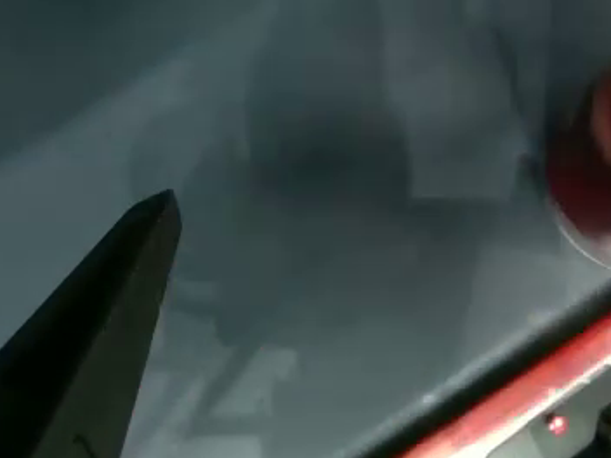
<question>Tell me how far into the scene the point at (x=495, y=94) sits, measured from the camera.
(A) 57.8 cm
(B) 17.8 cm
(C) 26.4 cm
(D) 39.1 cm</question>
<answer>B</answer>
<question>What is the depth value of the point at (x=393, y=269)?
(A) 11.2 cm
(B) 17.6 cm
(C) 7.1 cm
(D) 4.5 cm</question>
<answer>B</answer>
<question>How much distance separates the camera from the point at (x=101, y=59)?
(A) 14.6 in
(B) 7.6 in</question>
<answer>B</answer>
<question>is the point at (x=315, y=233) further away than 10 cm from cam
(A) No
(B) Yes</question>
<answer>B</answer>
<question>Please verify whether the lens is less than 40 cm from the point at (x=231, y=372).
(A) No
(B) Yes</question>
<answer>B</answer>
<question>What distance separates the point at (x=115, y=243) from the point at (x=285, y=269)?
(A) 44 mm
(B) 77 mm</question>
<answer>B</answer>
